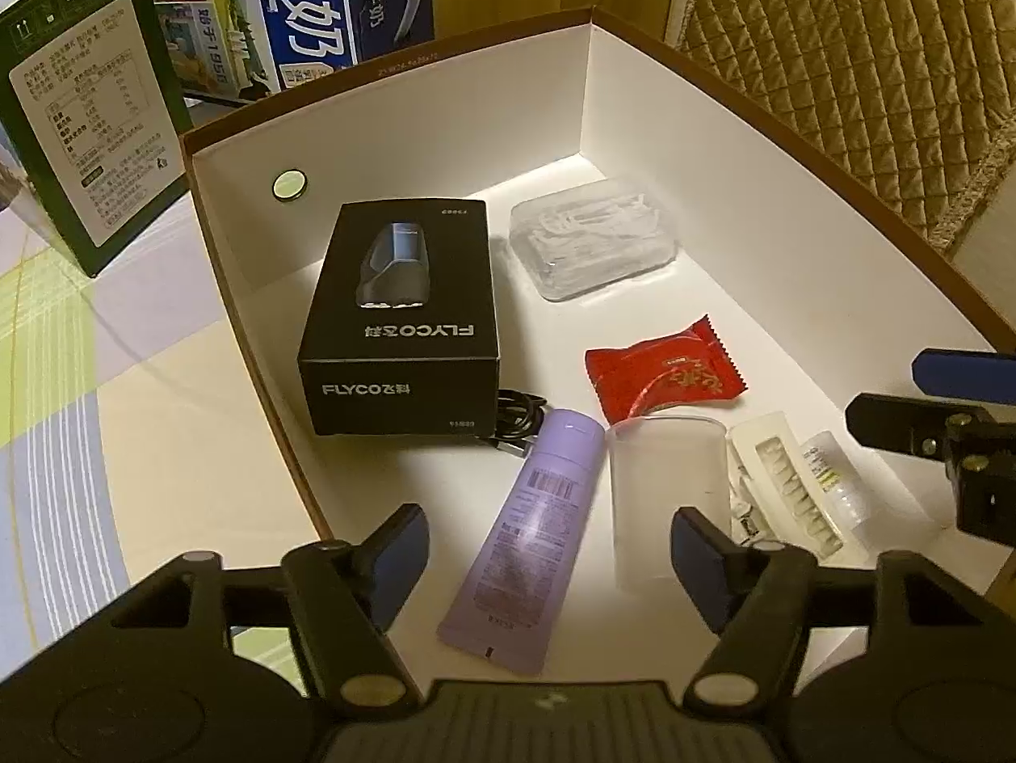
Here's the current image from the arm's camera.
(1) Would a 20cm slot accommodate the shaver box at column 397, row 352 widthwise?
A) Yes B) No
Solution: A) Yes
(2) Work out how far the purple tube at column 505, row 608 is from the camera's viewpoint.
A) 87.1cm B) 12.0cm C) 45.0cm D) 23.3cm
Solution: D) 23.3cm
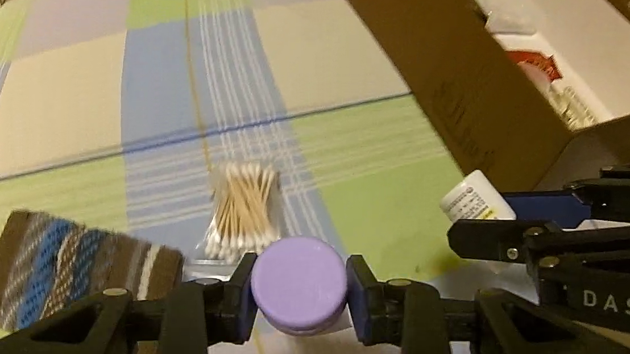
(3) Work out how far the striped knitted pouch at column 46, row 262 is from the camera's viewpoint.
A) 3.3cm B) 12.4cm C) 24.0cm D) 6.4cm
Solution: C) 24.0cm
